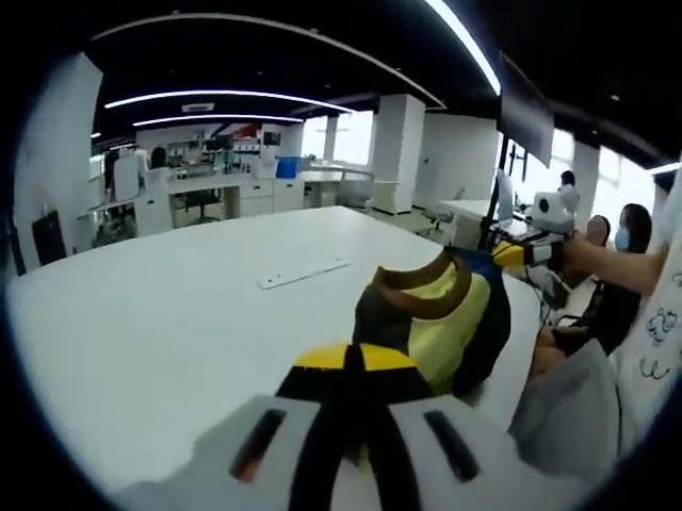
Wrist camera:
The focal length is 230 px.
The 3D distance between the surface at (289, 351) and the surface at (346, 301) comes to 19.6 centimetres.
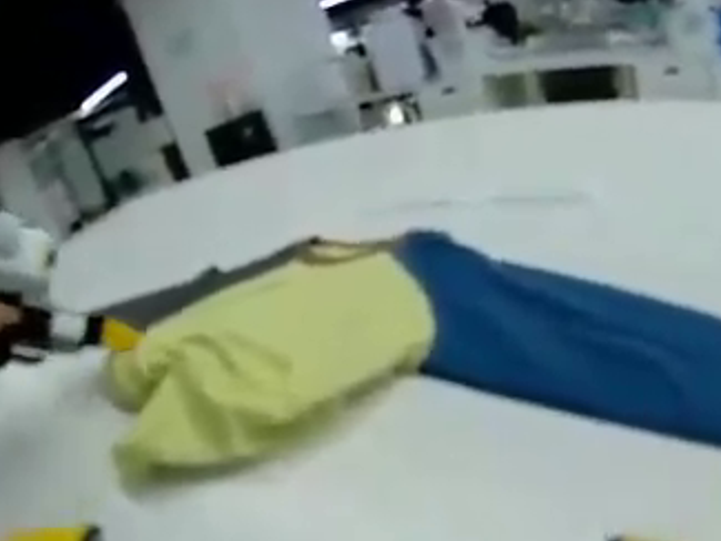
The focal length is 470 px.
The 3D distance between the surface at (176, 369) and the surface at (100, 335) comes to 13.7 centimetres.
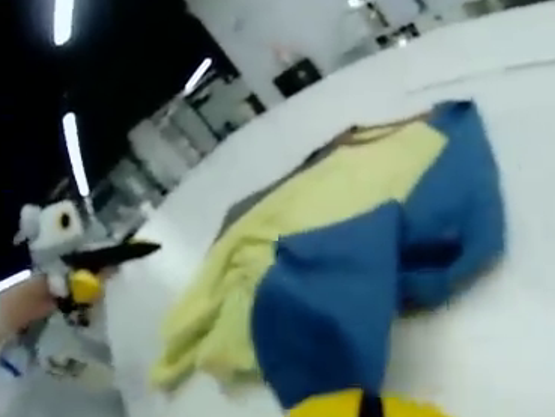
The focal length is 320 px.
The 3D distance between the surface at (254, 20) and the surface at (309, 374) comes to 322.2 centimetres.
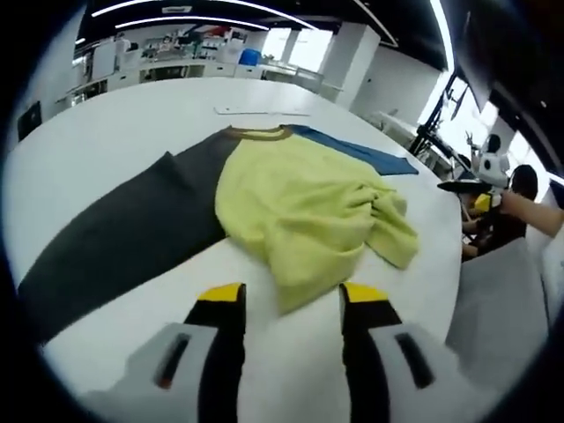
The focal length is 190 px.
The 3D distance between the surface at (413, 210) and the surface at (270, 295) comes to 33.0 centimetres.
